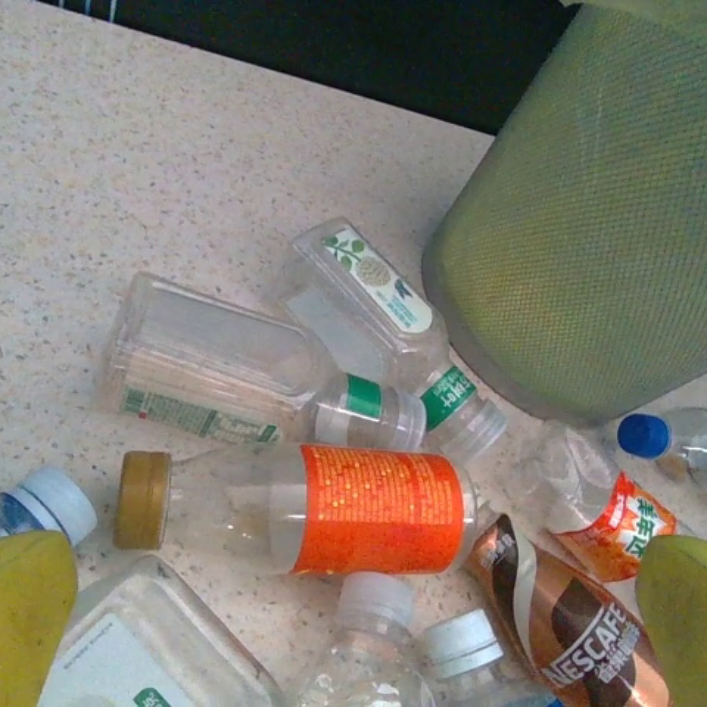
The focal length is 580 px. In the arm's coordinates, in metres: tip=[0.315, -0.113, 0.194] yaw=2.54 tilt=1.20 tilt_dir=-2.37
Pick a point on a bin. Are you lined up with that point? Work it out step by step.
Bin: at (641, 221)
Spot straight below the gripper: (176, 684)
Gap right in the picture ≈ 0.172 m
Gap up in the picture ≈ 0.207 m
Picture right, in the arm's axes = (cos(yaw), sin(yaw)) = (cos(2.54), sin(2.54)) = (-0.824, 0.566)
Picture up, in the arm's axes = (-sin(yaw), cos(yaw)) = (-0.566, -0.824)
Move = gap right × picture right + gap up × picture up = 0.172 × (-0.824, 0.566) + 0.207 × (-0.566, -0.824) = (-0.259, -0.073) m
Target = tip + move = (0.315, -0.113) + (-0.259, -0.073) = (0.056, -0.186) m
Length of the move = √((-0.259)² + (-0.073)²) = 0.269 m
Lined up (within 0.02 m)? 0.269 ≥ 0.02, so no
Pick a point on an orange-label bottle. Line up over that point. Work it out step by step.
Orange-label bottle: at (361, 508)
Spot straight below the gripper: (176, 684)
Gap right in the picture ≈ 0.063 m
Gap up in the picture ≈ 0.070 m
Picture right, in the arm's axes = (cos(yaw), sin(yaw)) = (cos(2.54), sin(2.54)) = (-0.824, 0.566)
Picture up, in the arm's axes = (-sin(yaw), cos(yaw)) = (-0.566, -0.824)
Move = gap right × picture right + gap up × picture up = 0.063 × (-0.824, 0.566) + 0.070 × (-0.566, -0.824) = (-0.092, -0.022) m
Target = tip + move = (0.315, -0.113) + (-0.092, -0.022) = (0.223, -0.135) m
Length of the move = √((-0.092)² + (-0.022)²) = 0.095 m
Lined up already (within 0.02 m)? 0.095 ≥ 0.02, so no
